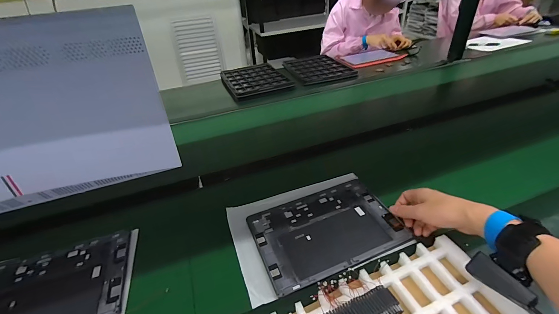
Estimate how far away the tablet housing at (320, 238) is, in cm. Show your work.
Edge pixels: (261, 259), (387, 207)
Physical size: about 24.6 cm
Size in pixels = sqrt((387 - 261)^2 + (259 - 207)^2) = 136 px
Focal length: about 270 px
Depth = focal length * physical size / size in pixels = 270 * 24.6 / 136 = 48.8 cm
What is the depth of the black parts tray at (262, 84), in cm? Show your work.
Edge pixels: (227, 91), (290, 79)
Physical size: about 26.5 cm
Size in pixels = sqrt((290 - 227)^2 + (91 - 79)^2) = 64 px
Depth = focal length * physical size / size in pixels = 270 * 26.5 / 64 = 111.8 cm
